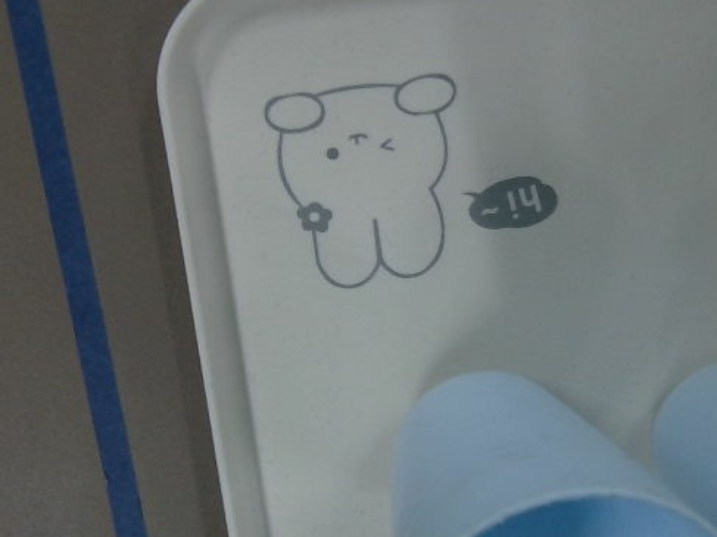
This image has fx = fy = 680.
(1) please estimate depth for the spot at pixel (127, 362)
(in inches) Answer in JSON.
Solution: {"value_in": 8.9}
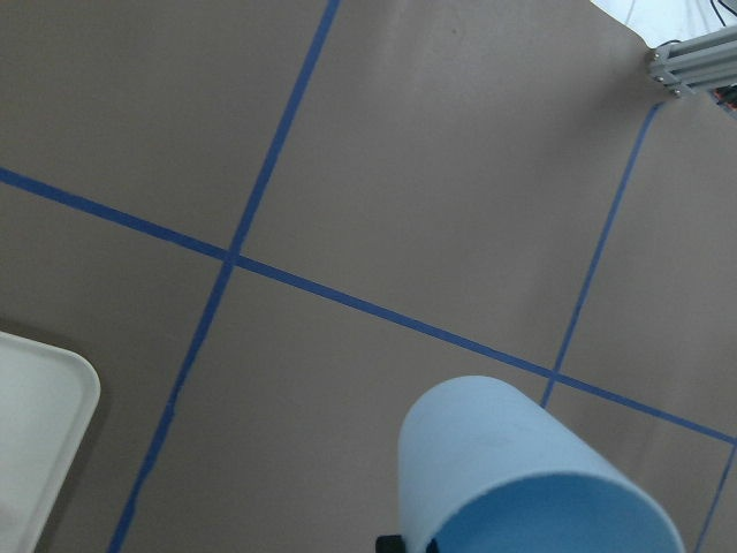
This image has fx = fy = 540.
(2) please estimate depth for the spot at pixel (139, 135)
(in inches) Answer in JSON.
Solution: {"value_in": 16.9}
